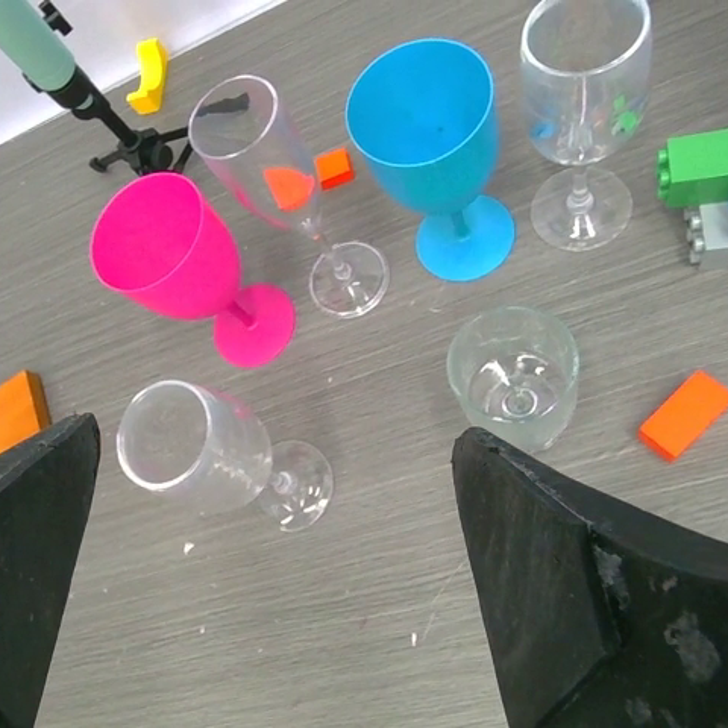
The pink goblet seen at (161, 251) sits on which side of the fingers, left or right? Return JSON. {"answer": "left"}
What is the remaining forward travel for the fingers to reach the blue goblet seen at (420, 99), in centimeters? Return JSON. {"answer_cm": 30.6}
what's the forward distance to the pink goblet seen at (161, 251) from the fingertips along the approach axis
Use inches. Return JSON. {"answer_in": 10.6}
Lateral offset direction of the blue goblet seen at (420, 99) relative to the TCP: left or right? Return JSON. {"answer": "right"}
